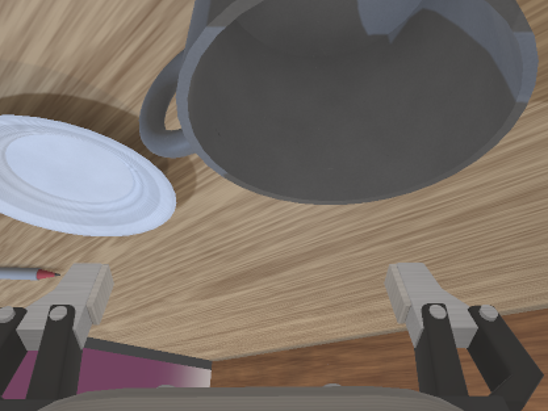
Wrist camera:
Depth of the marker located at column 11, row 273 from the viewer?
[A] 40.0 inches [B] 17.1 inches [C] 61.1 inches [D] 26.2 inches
[B]
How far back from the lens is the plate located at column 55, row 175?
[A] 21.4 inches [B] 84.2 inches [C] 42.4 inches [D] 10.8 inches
[D]
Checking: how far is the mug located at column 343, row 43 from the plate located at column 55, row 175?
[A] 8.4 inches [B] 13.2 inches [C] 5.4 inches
[A]
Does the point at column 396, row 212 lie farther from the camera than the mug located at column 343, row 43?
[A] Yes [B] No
[A]
